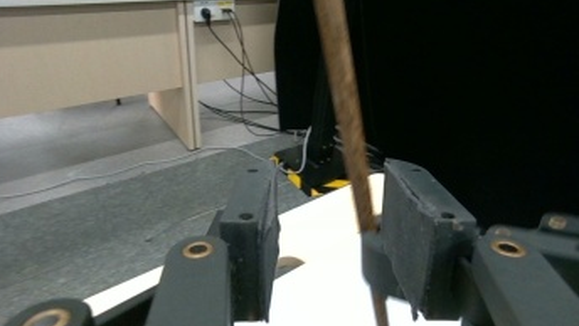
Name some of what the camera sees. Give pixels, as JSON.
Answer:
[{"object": "chopstick", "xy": [342, 88]}]

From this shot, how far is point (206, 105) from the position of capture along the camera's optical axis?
83.40 inches

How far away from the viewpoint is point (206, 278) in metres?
0.062

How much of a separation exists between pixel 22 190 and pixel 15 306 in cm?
57.1

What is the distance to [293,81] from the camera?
1.524 meters

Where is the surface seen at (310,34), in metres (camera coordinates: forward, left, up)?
(1.413, -0.083, 0.500)

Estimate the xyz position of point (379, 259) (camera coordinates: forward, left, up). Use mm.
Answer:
(130, -33, -35)

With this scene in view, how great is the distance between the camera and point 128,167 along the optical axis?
1.626 m

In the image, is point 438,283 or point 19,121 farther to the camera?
point 19,121

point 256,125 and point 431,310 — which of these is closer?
point 431,310

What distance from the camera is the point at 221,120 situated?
6.676 ft

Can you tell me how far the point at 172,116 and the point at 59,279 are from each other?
0.935m

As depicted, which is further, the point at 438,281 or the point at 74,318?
the point at 438,281

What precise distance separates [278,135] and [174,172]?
0.589 meters

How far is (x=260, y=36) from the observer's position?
64.16 inches

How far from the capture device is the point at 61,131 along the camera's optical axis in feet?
5.970

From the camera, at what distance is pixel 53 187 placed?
4.851 ft

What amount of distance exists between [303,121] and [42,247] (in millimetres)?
1079
